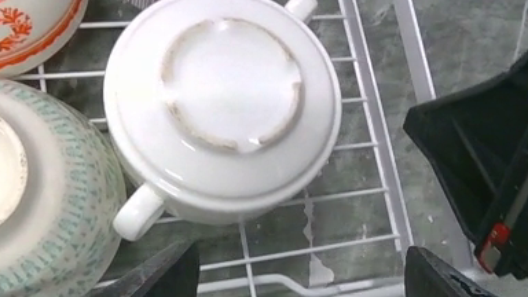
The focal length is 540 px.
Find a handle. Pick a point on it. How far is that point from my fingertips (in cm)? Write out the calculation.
Where the fingertips would meet: pixel (309, 261), depth: about 14.9 cm
Handle: pixel (139, 213), depth: about 22.6 cm
Ahead = object depth - fingertip depth = 22.6 - 14.9 = 7.7 cm
Right of the fingertips: about -7.1 cm
Down from the fingertips: about -1.0 cm
Total distance = sqrt(ahead^2 + right^2 + down^2) = sqrt(7.7^2 + (-7.1)^2 + (-1.0)^2) = 10.5 cm
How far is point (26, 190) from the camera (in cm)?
20.2
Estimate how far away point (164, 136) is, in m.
0.22
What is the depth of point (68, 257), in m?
0.22
